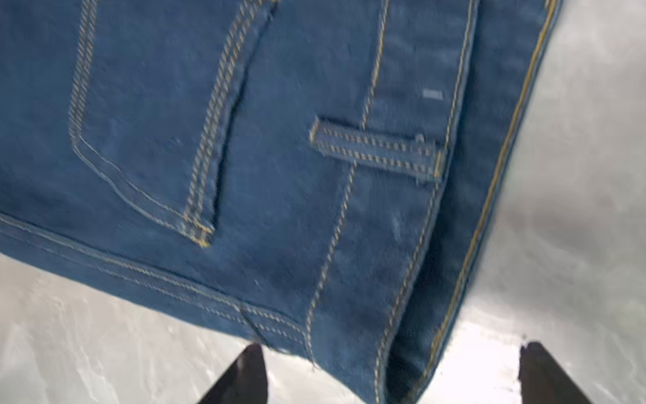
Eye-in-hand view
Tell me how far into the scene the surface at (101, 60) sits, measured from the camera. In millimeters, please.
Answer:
233 millimeters
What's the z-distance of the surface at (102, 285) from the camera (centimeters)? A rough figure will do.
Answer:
26 centimeters
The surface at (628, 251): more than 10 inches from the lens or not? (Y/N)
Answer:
N
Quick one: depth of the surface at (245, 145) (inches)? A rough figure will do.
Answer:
7 inches
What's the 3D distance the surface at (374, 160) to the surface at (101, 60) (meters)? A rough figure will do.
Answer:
0.17 meters
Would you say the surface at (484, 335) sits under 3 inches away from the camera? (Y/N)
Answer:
N
